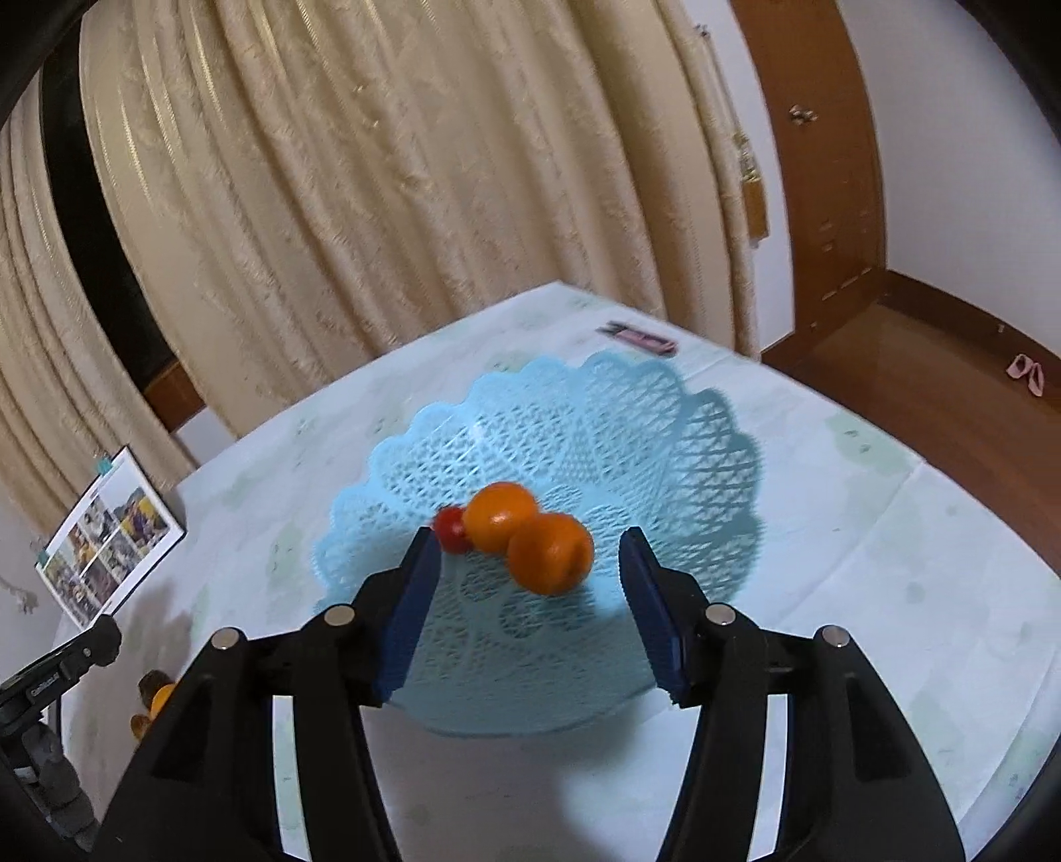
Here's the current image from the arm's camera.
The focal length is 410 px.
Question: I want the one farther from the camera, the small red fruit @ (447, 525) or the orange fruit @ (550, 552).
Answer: the small red fruit

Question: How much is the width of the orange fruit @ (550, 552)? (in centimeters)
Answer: 3.8 cm

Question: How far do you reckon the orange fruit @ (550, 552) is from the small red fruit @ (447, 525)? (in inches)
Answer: 3.0 in

